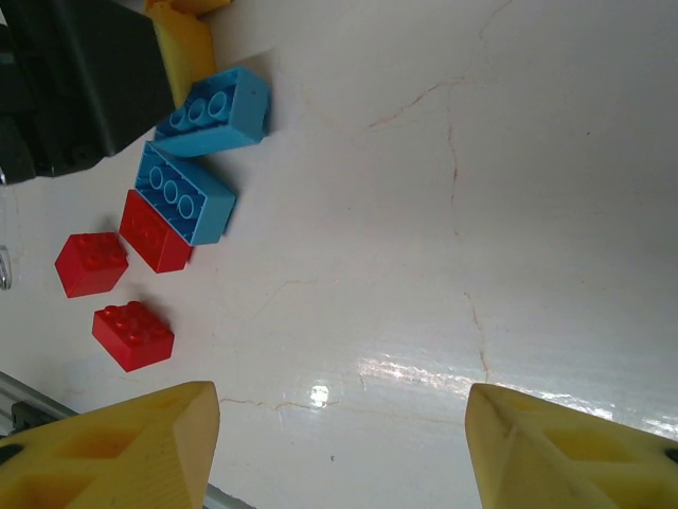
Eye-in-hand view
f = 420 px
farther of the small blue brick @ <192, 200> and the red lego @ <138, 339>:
red lego
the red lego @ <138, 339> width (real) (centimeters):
5.0
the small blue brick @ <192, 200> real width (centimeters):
3.6
